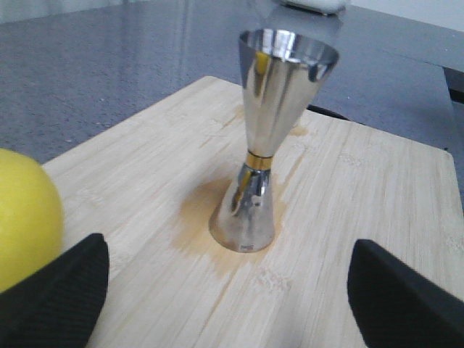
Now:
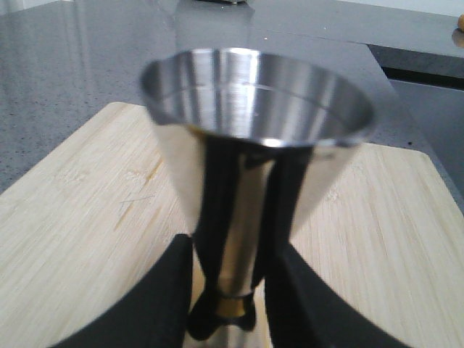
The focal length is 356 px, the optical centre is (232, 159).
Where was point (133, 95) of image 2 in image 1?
[221, 75]
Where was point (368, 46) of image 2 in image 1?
[444, 68]
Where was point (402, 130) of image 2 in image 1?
[444, 139]
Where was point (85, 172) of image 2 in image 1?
[184, 114]
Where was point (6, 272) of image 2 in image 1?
[136, 153]
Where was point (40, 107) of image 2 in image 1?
[156, 73]
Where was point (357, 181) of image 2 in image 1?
[381, 159]
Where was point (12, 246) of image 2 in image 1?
[139, 142]
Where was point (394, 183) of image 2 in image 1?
[412, 166]
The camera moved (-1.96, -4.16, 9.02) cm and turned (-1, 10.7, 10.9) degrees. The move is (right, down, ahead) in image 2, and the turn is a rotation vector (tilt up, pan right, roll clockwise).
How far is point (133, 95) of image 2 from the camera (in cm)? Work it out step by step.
Match in image 1: (221, 75)
Lens distortion: small
Without the rotation = (221, 75) rotated by (1, -10.7, -10.9) degrees = (136, 76)
Disparity in y = 76 - 95 = -19 px
Pixels from centre = 76 - 159 = -83 px
Depth = (focal length * move down - pixels from centre * move ahead) / disparity = (356 * (-4.16) - (-83) * 9.02) / (-19) = (-1480.96 - (-748.66)) / (-19) = -732.3 / (-19) = 38.5 cm
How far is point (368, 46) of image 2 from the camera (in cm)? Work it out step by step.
Match in image 1: (444, 68)
Lens distortion: small
Without the rotation = (444, 68) rotated by (1, -10.7, -10.9) degrees = (344, 39)
Disparity in x = 344 - 368 = -24 px
Pixels from centre = 344 - 232 = 112 px
Depth = (focal length * move right - pixels from centre * move ahead) / disparity = (356 * (-1.96) - 112 * 9.02) / (-24) = (-697.76 - 1010.24) / (-24) = -1708 / (-24) = 71.2 cm
